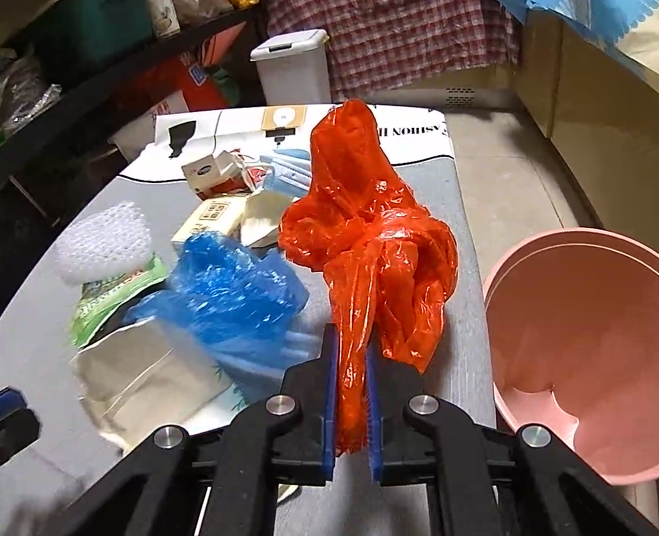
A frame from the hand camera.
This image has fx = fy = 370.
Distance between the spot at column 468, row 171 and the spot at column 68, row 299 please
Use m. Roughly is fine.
Around 0.90 meters.
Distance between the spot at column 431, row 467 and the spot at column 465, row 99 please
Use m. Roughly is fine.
Around 1.31 meters.
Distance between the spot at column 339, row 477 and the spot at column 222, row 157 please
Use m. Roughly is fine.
Around 0.28 meters.
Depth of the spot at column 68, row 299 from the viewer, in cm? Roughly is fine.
Around 29 centimeters.
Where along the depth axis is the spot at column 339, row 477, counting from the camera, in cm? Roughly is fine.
Around 16 centimeters.
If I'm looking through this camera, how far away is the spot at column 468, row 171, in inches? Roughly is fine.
Around 35 inches.
